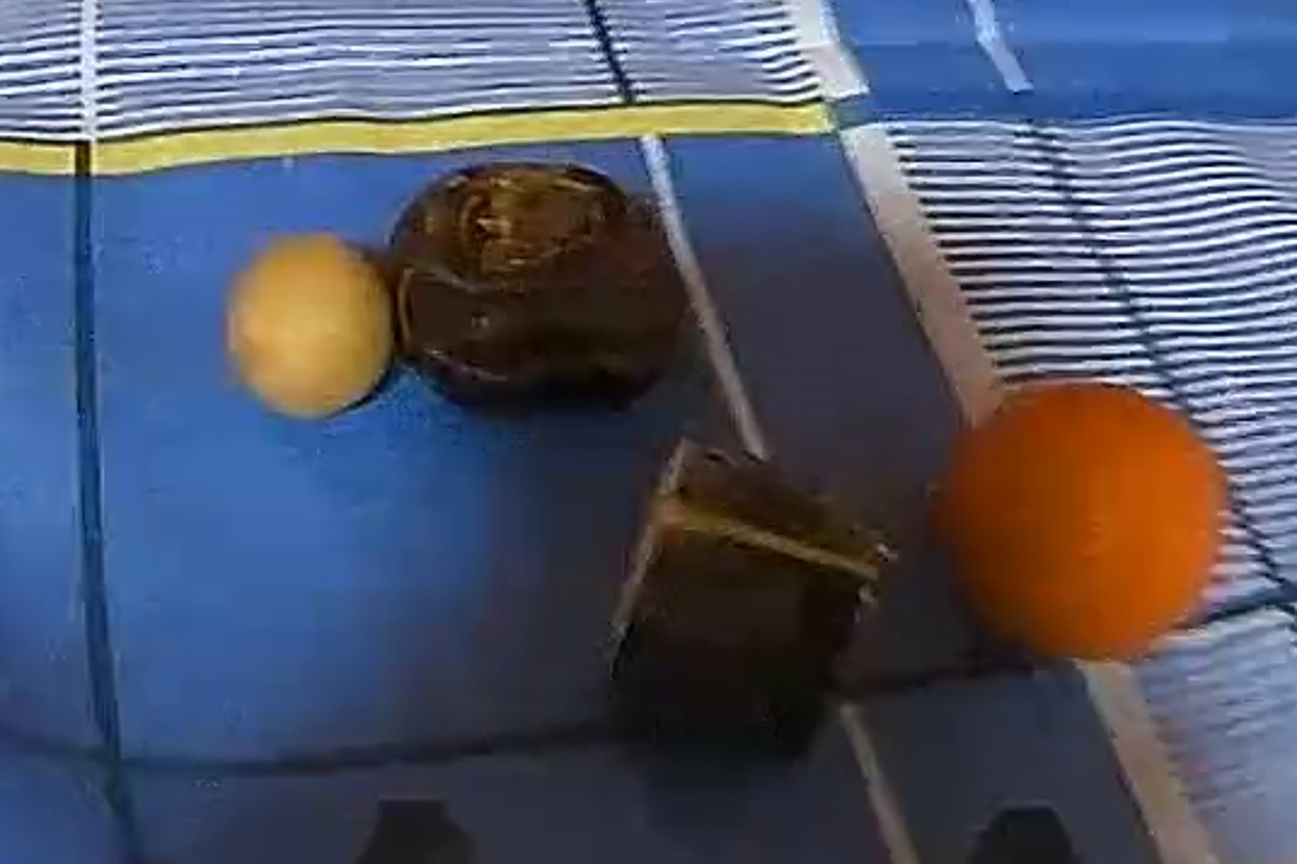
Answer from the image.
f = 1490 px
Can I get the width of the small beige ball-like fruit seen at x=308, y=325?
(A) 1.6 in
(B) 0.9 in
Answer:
(B)
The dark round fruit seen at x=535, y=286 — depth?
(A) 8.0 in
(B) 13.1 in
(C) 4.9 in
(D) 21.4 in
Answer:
(A)
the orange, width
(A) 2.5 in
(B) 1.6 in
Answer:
(B)
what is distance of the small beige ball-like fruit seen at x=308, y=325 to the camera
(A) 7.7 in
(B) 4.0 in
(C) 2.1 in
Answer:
(A)
